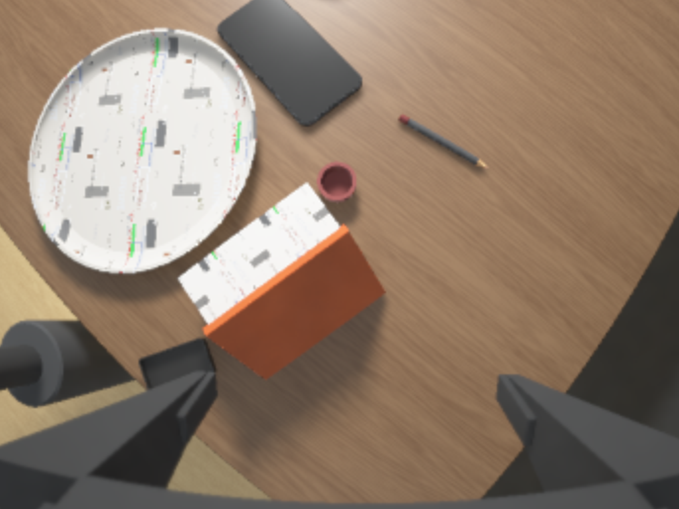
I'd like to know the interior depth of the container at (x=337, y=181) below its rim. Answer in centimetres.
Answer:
1.4 centimetres
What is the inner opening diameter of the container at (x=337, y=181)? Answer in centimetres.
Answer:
2.8 centimetres
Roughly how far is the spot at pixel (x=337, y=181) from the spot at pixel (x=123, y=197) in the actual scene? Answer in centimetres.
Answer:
21.2 centimetres
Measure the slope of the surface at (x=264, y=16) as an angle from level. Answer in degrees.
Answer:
0°
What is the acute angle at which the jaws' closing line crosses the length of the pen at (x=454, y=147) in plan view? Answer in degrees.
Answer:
31°
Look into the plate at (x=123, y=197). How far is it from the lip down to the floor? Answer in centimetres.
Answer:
1.4 centimetres
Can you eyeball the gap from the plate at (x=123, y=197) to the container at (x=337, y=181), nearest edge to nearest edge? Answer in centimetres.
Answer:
6.2 centimetres
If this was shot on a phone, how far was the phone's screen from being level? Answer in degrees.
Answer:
7°
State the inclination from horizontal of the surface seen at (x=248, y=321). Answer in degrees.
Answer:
55°
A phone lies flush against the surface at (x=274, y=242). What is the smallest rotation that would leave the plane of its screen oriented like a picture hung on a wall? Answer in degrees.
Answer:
90°
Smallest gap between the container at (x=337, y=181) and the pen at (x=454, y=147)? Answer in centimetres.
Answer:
6.8 centimetres
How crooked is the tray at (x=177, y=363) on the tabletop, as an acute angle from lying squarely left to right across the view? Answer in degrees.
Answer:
20°
